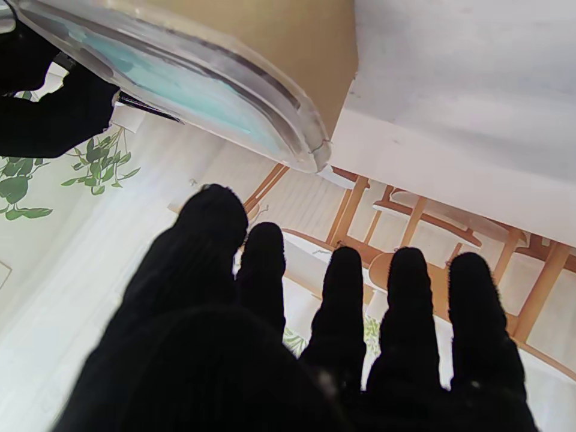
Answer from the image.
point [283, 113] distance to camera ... 12.9 centimeters
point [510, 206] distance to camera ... 26.5 centimeters
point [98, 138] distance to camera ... 76.8 centimeters
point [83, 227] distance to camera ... 70.2 centimeters
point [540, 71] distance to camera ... 12.7 centimeters
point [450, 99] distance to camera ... 17.2 centimeters
